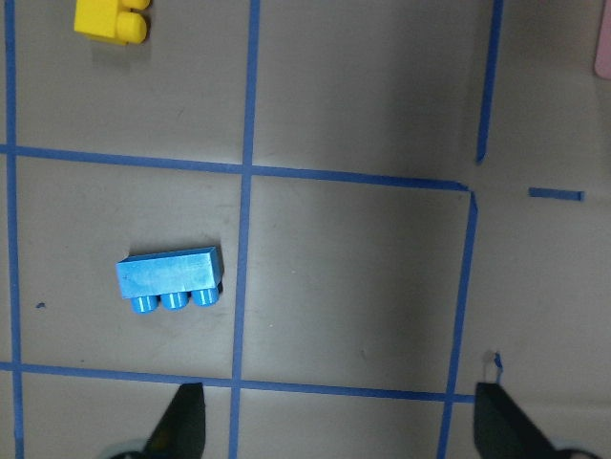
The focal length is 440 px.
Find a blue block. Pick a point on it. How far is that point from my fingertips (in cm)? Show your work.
Where the fingertips would meet: pixel (342, 390), depth ≈ 16.0 cm
Blue block: pixel (170, 274), depth ≈ 44.2 cm
Forward = object depth − fingertip depth = 44.2 − 16.0 = 28.2 cm
Right of the fingertips ≈ -15.0 cm
Down from the fingertips ≈ -1.4 cm
Distance = √(forward² + right² + down²) = √(28.2² + (-15.0)² + (-1.4)²) = 32.0 cm
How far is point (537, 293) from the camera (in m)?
0.484
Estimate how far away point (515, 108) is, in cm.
45.4
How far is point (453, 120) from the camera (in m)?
0.454
